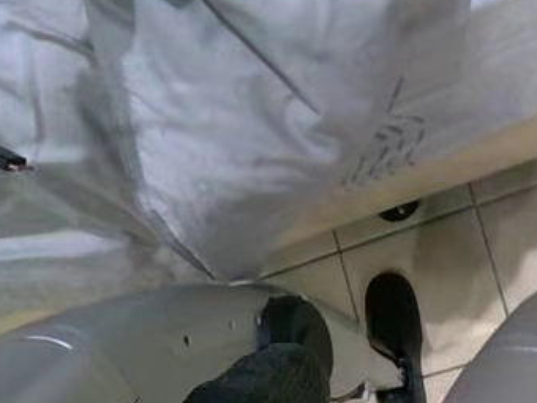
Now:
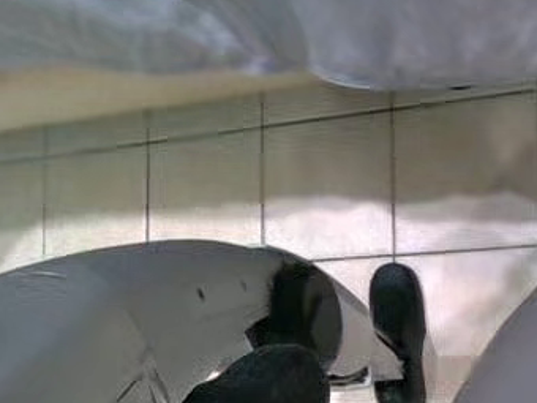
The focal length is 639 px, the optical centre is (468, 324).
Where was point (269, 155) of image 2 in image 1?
hidden
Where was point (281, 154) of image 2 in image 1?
hidden
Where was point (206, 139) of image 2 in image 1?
hidden
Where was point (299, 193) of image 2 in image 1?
hidden
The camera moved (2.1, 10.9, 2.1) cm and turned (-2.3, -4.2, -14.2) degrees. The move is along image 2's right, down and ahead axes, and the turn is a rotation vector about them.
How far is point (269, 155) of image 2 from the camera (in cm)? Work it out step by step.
Same point in image 1: hidden, so can't triangulate
Depth ≈ 79.0 cm
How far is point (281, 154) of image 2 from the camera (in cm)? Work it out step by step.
Same point in image 1: hidden, so can't triangulate
Depth ≈ 78.5 cm
